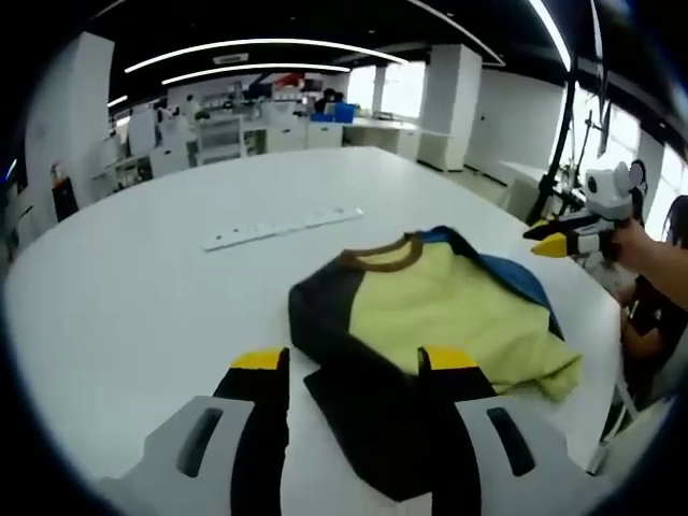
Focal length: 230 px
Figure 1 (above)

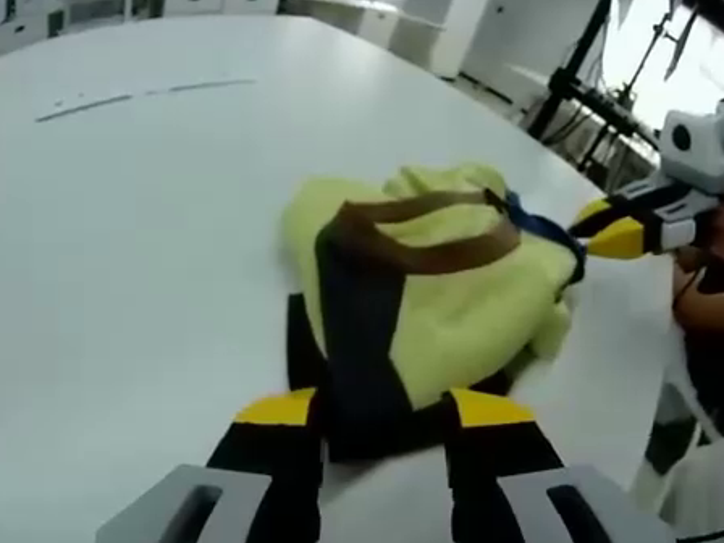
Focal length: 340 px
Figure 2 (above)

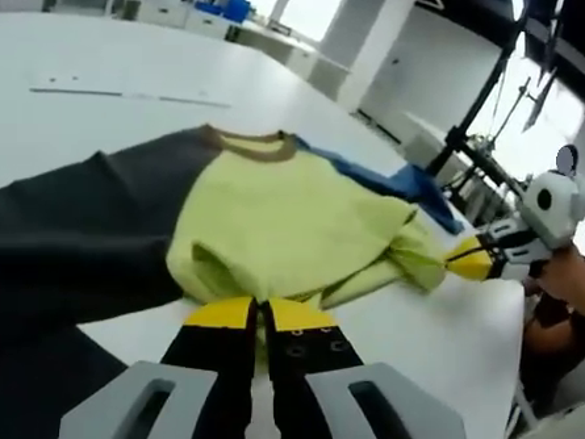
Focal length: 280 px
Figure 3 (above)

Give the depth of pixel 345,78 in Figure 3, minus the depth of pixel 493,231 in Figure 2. 343.8 cm
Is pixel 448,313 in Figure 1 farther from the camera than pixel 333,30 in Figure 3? No
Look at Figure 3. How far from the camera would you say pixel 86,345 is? 10.0 cm
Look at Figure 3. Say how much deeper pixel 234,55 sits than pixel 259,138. 34.6 cm
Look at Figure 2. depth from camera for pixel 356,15 225.7 cm
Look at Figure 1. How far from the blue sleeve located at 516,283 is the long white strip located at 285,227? 38.0 cm
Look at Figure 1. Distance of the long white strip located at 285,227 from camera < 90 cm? Yes
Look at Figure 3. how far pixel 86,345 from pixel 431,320 27.8 cm
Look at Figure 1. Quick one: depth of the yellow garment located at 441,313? 24.9 cm
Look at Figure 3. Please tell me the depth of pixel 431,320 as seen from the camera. 24.0 cm
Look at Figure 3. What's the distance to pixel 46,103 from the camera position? 18.8 cm
